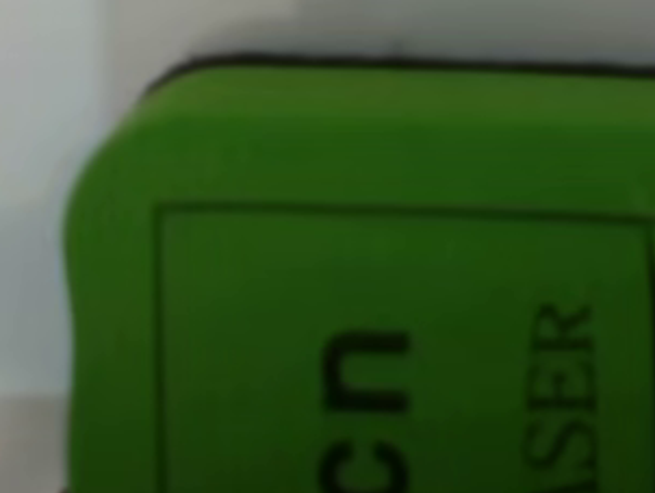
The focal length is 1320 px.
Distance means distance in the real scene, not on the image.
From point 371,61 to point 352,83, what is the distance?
0.01 meters

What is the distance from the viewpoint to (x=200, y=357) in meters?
0.09

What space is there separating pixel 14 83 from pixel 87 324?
3.0 centimetres

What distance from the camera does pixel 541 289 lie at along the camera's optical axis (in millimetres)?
91

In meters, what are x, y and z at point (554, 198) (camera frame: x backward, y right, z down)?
(-0.089, 0.015, -0.003)

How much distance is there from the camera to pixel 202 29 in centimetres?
11.0

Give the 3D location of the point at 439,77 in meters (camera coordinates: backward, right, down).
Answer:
(-0.098, 0.008, -0.013)

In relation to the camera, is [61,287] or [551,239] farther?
[61,287]

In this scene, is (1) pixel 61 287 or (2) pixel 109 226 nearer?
(2) pixel 109 226

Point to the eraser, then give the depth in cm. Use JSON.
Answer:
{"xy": [467, 426], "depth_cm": 9.4}

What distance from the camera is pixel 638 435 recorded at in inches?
3.68

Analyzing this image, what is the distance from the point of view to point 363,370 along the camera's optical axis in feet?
0.30

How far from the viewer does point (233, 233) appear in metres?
0.09

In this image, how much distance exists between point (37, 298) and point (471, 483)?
0.152 ft

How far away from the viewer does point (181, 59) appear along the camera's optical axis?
111mm

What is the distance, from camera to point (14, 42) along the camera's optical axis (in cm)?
11.2
